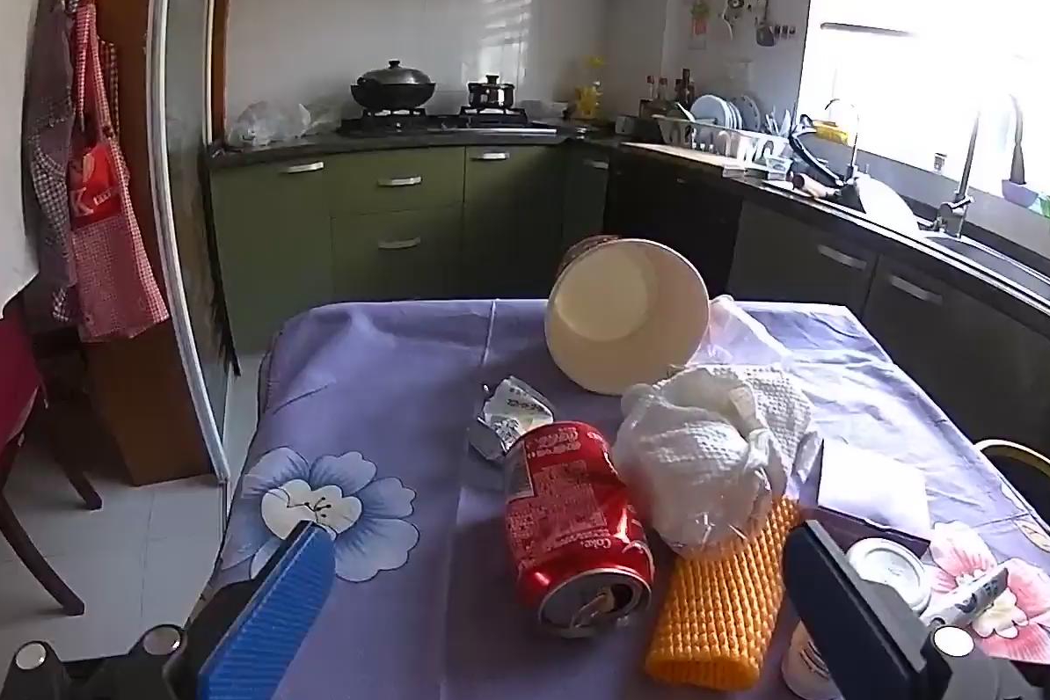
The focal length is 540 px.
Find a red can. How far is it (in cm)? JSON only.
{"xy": [583, 557], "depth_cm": 22.9}
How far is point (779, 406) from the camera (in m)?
0.324
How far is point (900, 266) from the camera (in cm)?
87.2
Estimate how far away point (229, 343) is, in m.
1.679
